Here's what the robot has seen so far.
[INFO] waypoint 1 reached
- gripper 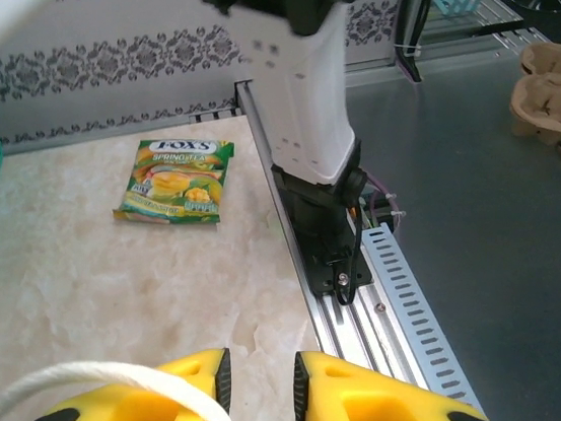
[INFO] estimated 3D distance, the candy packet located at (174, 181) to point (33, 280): 0.21 metres.
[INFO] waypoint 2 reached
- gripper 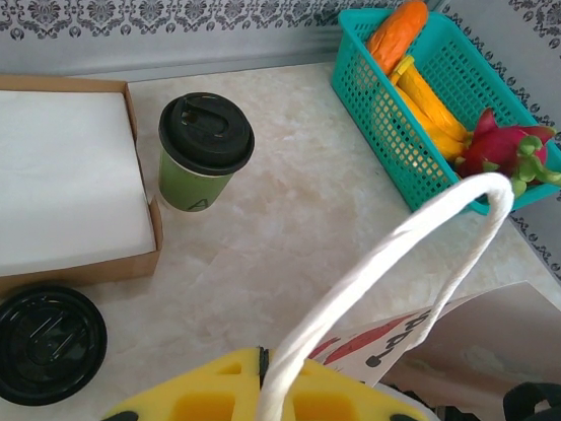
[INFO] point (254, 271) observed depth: 0.44 metres.
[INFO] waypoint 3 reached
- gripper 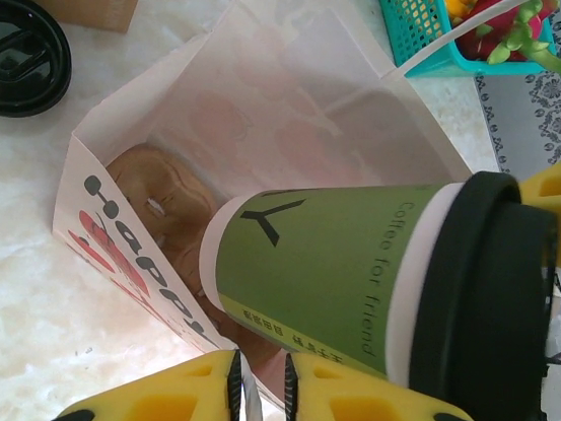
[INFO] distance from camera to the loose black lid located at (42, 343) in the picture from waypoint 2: 0.31 metres.
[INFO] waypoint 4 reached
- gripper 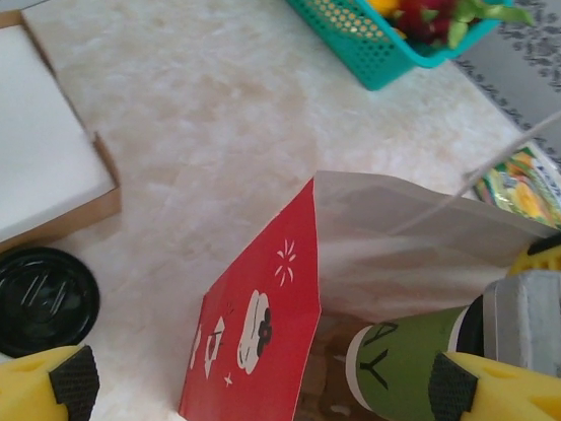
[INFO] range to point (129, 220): 0.39 metres.
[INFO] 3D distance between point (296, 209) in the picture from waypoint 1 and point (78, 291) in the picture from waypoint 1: 0.27 metres.
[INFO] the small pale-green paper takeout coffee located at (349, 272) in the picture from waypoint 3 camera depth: 0.12 metres.
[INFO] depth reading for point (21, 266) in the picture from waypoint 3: 0.30 metres.
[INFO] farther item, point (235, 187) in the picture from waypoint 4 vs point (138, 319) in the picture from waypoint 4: Point (235, 187) in the picture from waypoint 4.
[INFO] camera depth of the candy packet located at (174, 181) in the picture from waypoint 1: 0.51 metres.
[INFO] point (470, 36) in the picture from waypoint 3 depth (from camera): 0.58 metres.
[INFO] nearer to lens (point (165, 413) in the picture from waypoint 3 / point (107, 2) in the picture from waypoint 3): Point (165, 413) in the picture from waypoint 3.
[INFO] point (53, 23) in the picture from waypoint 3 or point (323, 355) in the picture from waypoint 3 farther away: Point (53, 23) in the picture from waypoint 3.
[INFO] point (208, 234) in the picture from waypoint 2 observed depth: 0.44 metres.
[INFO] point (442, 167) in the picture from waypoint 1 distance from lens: 0.57 metres.
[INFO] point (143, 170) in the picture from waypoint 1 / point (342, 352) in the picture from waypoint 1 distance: 0.34 metres.
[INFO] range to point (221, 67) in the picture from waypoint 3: 0.23 metres.
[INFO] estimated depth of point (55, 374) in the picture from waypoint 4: 0.08 metres.
